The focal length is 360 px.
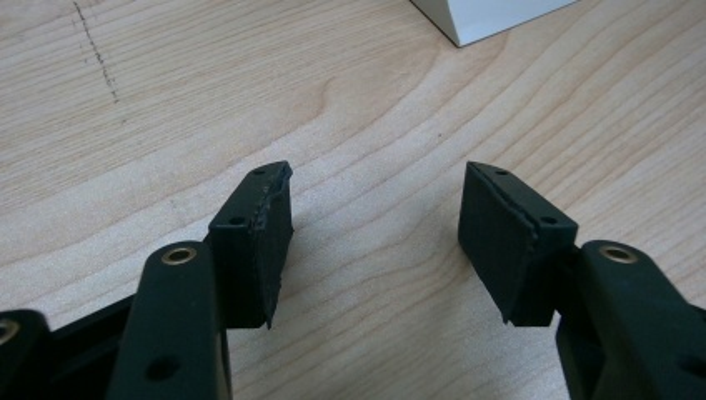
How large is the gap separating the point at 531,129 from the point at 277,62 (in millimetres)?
98

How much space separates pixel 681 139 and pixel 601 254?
0.097 m

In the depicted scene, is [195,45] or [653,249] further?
[195,45]

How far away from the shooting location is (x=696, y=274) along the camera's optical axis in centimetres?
10.5

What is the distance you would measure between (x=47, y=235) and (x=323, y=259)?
3.20 inches

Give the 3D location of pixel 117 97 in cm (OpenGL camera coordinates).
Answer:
(-8.4, 3.7, -12.9)

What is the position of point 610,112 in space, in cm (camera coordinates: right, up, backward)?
(9.6, 3.2, -13.2)

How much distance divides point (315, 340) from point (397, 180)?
0.054 m

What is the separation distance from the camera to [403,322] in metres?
0.096

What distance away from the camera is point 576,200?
11.5 centimetres

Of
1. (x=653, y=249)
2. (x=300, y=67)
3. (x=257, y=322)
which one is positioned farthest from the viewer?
(x=300, y=67)

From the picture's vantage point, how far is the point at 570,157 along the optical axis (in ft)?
0.402

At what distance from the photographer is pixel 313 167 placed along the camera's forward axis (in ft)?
0.386

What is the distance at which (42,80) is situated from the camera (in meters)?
0.131

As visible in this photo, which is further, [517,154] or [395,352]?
[517,154]

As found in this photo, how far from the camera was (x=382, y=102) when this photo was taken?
13.1cm

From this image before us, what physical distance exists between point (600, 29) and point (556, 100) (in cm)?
5.0

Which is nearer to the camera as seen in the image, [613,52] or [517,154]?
[517,154]

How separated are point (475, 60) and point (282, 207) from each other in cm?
10.2

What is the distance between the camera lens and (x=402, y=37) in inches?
5.80

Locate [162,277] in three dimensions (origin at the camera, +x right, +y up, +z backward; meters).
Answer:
(-0.033, -0.014, -0.062)

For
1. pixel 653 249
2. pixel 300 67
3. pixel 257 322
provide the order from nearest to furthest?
pixel 257 322, pixel 653 249, pixel 300 67

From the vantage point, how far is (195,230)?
0.350 ft
